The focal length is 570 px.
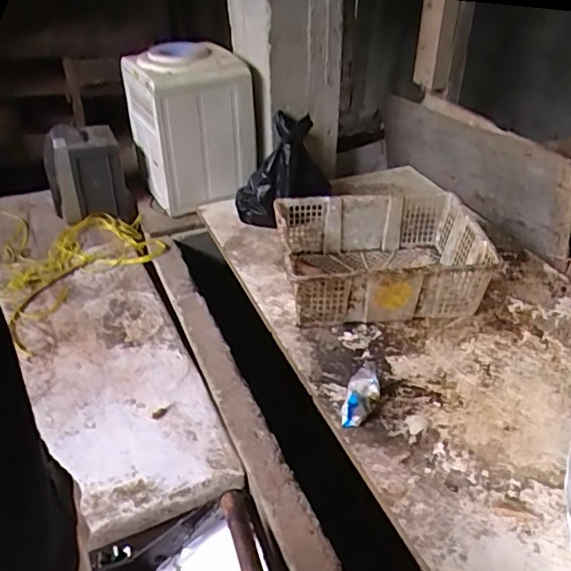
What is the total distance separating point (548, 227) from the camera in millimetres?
1461

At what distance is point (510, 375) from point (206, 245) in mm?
831

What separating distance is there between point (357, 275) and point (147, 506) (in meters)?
0.583

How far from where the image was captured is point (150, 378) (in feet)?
3.829

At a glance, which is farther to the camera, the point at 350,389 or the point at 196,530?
the point at 350,389

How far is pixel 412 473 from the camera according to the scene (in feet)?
3.170

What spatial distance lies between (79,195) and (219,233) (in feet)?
1.402

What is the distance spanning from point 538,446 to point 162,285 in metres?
0.901

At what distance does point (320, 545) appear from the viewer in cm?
89.2

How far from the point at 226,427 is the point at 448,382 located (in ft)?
1.451

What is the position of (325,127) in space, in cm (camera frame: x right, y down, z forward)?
(11.3, -44.5, 160.7)

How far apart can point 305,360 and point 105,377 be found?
41.8cm

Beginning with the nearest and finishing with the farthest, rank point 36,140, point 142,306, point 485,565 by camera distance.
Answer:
point 485,565
point 142,306
point 36,140

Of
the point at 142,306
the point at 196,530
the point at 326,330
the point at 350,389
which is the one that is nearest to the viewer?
the point at 196,530

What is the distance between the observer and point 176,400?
1125mm

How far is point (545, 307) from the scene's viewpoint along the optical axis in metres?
1.311

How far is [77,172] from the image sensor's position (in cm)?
156.9

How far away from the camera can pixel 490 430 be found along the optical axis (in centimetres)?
104.0

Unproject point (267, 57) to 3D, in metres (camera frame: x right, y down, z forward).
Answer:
(-0.045, -0.563, 1.403)

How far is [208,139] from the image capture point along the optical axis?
1.476 m

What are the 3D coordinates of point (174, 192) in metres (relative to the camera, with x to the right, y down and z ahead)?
(-0.303, -0.257, 1.564)

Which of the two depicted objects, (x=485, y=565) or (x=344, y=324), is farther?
(x=344, y=324)

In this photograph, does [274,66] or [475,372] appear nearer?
[475,372]
